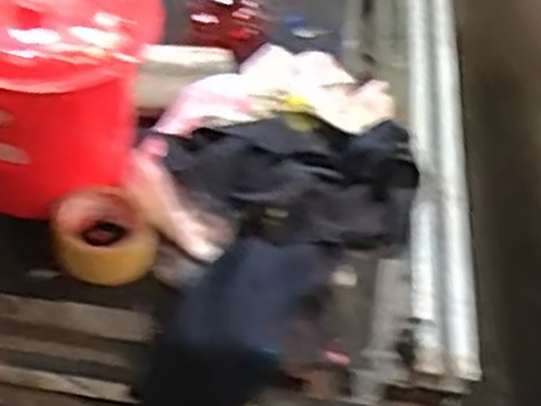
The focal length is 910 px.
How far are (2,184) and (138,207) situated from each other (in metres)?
0.140

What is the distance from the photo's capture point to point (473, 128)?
2.084 metres

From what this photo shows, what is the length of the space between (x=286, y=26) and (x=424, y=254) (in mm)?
395

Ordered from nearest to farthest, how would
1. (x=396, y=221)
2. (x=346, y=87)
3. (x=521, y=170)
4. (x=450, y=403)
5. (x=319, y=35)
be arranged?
(x=450, y=403) < (x=396, y=221) < (x=346, y=87) < (x=319, y=35) < (x=521, y=170)

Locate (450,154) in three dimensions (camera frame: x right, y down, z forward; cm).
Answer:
(21.9, -5.9, 111.1)

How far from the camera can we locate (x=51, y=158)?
86.4 cm

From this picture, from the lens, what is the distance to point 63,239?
87.4cm

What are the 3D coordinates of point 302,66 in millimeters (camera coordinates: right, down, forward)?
(38, -164, 1105)

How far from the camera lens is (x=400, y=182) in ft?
3.331

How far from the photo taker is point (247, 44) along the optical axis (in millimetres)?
1138

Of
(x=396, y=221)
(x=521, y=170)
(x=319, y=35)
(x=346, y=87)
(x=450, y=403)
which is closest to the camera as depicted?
(x=450, y=403)

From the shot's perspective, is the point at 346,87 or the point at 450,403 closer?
the point at 450,403

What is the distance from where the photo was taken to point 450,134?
1.136 metres

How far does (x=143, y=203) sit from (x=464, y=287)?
358 millimetres

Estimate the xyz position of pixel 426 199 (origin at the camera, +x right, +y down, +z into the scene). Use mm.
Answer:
(174, -3, 1016)

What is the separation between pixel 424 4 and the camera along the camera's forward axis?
1.281 m

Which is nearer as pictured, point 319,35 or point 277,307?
point 277,307

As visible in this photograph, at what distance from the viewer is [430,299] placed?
38.09 inches

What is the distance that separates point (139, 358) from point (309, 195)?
25.0cm

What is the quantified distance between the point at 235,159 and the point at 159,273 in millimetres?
154

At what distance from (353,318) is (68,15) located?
16.54 inches

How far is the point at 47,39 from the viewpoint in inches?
32.03
